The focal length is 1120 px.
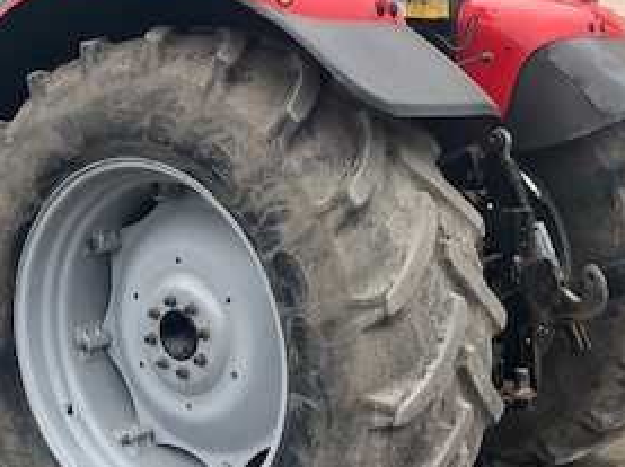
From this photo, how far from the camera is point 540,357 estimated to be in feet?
10.8

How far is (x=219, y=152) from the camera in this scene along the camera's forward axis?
8.00 ft

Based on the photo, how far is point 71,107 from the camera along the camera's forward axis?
106 inches

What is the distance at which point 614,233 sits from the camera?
337 centimetres

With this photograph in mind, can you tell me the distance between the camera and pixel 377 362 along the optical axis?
228 centimetres

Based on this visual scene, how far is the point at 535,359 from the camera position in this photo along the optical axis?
3.01 meters

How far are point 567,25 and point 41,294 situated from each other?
1.72 meters

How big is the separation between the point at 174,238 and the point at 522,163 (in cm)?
118

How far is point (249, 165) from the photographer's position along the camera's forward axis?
94.4 inches

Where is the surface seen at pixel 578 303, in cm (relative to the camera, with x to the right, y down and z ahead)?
(65, 17, 282)

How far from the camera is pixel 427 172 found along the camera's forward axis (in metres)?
2.44

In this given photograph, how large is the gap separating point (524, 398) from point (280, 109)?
111 cm

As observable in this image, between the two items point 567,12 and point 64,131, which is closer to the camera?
point 64,131

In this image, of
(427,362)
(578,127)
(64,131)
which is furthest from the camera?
(578,127)

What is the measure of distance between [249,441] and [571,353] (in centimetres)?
122

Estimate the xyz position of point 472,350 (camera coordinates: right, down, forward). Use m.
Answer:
(0.32, 0.24, 2.34)

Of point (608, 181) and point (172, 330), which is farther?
point (608, 181)

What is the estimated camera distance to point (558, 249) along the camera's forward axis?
133 inches

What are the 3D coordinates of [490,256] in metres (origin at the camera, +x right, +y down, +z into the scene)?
(0.46, 0.06, 2.98)

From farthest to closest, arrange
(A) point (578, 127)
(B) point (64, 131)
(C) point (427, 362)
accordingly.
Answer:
(A) point (578, 127) > (B) point (64, 131) > (C) point (427, 362)

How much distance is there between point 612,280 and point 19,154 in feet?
5.60

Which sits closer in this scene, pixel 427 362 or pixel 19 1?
pixel 427 362

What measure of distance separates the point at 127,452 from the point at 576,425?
4.68 feet
